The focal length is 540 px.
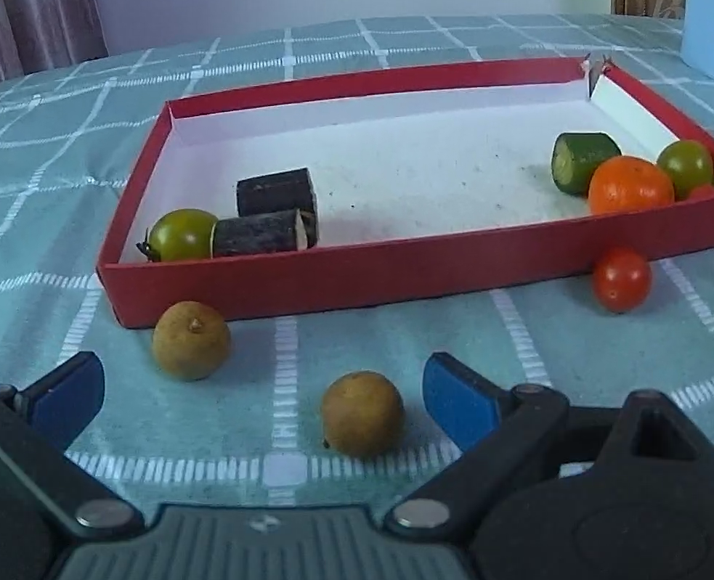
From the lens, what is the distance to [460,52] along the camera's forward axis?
1.568ft

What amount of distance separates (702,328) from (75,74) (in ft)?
2.165

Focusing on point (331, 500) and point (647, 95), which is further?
point (647, 95)

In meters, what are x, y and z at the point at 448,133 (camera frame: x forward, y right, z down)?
(0.332, 0.060, -0.097)

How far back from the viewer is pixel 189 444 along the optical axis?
0.549ft

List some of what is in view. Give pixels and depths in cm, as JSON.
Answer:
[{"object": "red tray", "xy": [426, 269], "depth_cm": 20.5}, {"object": "cherry tomato", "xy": [622, 278], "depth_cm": 19.8}]

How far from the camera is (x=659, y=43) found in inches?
20.89

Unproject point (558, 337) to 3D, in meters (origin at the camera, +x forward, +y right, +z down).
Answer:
(0.199, 0.078, 0.020)

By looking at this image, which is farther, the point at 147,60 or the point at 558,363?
the point at 147,60

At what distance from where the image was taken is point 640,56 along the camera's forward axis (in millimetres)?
479

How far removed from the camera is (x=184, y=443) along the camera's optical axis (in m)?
0.167

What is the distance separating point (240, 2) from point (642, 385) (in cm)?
118.7

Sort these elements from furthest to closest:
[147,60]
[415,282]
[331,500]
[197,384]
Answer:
[147,60], [415,282], [197,384], [331,500]

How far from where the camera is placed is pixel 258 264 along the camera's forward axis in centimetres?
19.1

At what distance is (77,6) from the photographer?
3.517 feet

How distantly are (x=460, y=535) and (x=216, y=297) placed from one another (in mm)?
153

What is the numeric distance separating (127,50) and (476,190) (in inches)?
48.13

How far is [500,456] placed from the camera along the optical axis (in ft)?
0.262
